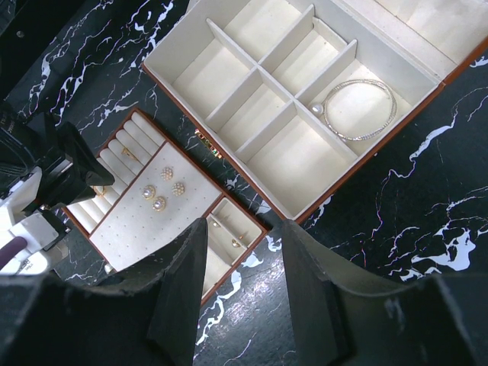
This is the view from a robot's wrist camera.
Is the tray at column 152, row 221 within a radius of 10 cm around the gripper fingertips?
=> Nope.
